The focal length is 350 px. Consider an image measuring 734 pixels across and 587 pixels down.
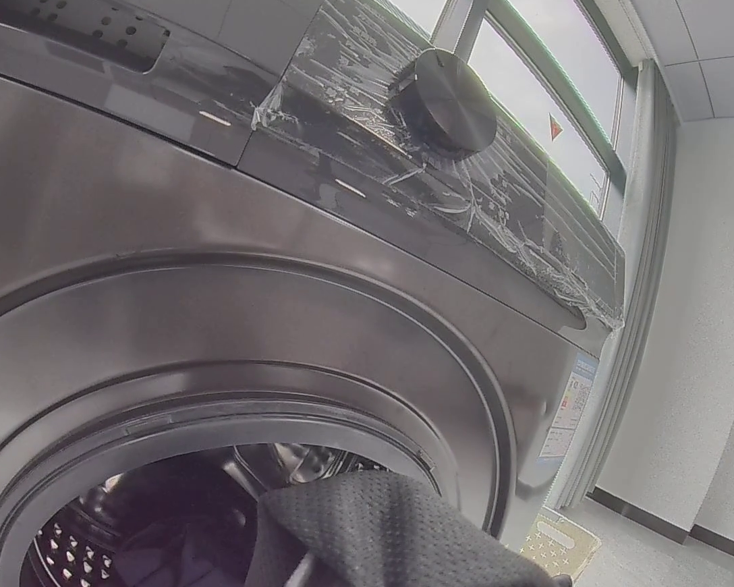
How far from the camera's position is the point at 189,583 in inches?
10.66

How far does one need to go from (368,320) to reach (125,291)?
112mm

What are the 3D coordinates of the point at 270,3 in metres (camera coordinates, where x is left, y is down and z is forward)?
(0.041, -0.122, 0.121)

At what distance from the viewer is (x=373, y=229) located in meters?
0.162

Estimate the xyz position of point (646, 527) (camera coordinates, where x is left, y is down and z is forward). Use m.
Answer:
(-1.656, 1.381, 1.461)

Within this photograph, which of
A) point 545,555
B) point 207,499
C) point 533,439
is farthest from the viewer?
point 545,555

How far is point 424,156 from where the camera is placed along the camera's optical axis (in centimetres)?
16.3

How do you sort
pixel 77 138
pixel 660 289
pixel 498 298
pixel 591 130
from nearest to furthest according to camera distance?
pixel 77 138
pixel 498 298
pixel 591 130
pixel 660 289

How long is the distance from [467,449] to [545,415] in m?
0.086

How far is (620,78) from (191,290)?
289.2cm

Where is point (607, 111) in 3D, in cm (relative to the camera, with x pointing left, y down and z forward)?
(-149.2, -115.0, 177.9)

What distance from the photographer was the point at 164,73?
10.8cm

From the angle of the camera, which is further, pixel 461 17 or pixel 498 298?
pixel 461 17

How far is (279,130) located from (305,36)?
45mm

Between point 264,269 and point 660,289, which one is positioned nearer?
point 264,269

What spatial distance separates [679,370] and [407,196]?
2.424m

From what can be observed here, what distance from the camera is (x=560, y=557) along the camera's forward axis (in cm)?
65.4

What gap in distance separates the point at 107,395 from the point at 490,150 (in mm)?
232

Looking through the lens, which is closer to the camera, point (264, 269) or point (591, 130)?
point (264, 269)

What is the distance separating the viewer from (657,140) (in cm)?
170.7

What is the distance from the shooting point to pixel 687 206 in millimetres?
1819

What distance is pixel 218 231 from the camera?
5.15 inches

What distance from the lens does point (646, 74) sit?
5.634ft
